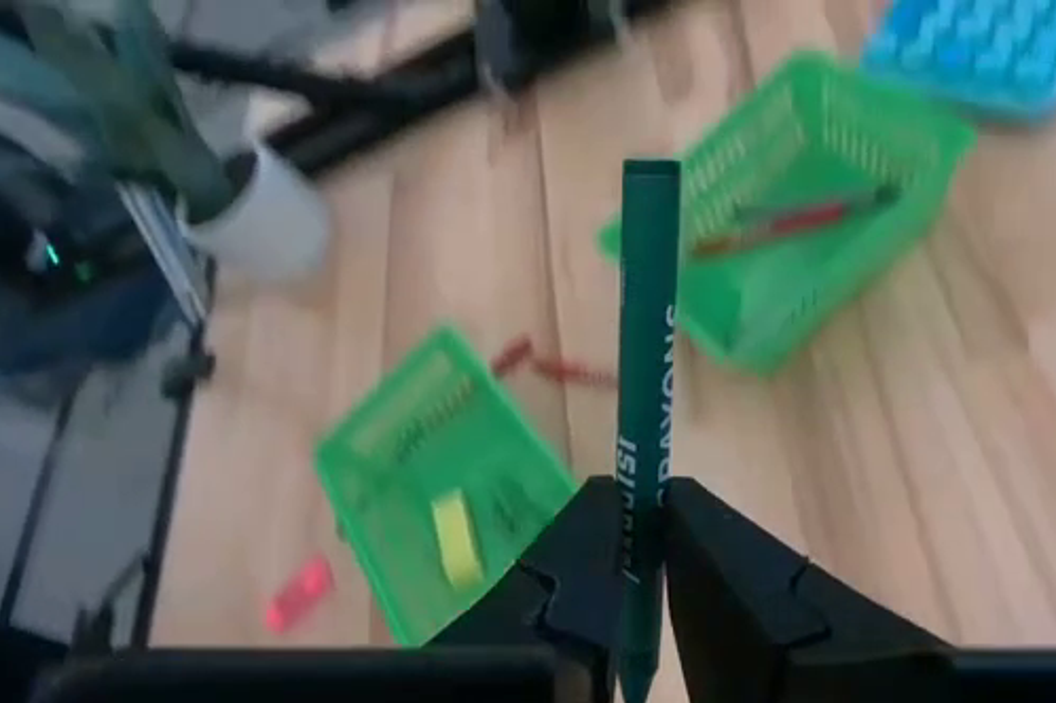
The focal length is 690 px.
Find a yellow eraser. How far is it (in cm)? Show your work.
Pixel: (456, 532)
Edge pixels: (445, 496), (466, 587)
Size in the image = √((466 - 445)² + (587 - 496)²) = 93 px
Actual size ≈ 5.4 cm
Distance from the camera = focal length · actual size / size in the image = 690 · 5.4 / 93 = 40.1 cm
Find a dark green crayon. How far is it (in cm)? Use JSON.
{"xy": [646, 361], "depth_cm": 9.5}
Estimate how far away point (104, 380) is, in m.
1.453
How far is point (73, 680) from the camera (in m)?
0.035
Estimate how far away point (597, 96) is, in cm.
50.1
